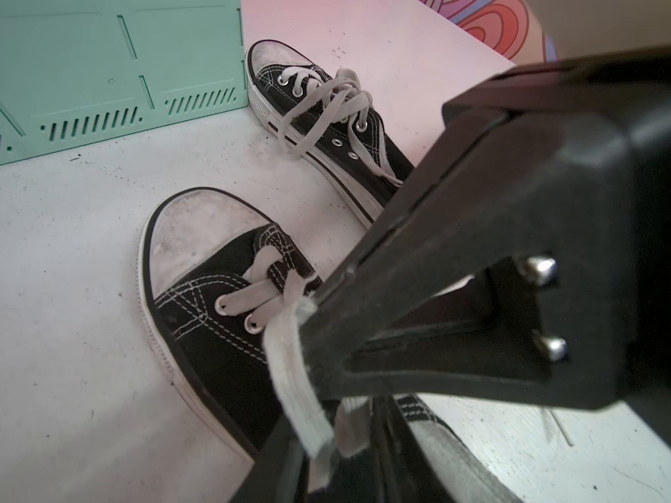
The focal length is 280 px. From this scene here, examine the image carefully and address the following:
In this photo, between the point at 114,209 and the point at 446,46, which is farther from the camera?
the point at 446,46

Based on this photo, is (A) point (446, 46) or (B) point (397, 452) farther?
(A) point (446, 46)

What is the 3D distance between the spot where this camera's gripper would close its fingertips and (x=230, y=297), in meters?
0.073

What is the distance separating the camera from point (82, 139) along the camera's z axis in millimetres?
210

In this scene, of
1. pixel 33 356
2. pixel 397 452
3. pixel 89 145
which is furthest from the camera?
pixel 89 145

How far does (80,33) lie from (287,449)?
244 millimetres

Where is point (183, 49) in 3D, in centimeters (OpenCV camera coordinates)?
(-11.3, -14.1, 20.9)

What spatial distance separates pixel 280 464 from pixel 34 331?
0.167 meters

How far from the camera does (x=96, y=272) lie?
170 mm

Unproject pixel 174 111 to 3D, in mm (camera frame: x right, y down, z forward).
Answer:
(-135, -110, 236)

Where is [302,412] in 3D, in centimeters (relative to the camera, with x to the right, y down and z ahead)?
(-0.8, 3.8, 7.2)

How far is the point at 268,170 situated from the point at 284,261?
117 millimetres

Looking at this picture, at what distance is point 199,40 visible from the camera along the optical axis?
0.211m

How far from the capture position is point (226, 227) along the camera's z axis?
0.507ft

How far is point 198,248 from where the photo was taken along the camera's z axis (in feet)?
0.487

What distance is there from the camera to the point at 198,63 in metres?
0.222

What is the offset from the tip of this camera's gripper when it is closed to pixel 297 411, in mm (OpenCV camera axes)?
(-11, -11, -24)

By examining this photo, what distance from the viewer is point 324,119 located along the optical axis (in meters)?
0.201

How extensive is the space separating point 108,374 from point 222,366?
0.210 feet

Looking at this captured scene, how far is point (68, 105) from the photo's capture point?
19.2cm

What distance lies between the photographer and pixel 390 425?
7.6 cm

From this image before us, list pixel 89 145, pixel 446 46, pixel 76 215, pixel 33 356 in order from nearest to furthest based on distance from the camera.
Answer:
pixel 33 356, pixel 76 215, pixel 89 145, pixel 446 46

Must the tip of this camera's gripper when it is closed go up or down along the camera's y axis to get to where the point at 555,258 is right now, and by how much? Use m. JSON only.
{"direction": "up", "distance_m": 0.048}

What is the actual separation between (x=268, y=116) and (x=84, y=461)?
0.788 feet

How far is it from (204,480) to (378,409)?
10.4 centimetres

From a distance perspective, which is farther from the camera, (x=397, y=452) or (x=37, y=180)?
(x=37, y=180)

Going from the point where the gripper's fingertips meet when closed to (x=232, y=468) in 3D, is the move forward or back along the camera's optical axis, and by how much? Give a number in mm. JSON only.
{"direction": "forward", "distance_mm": 40}
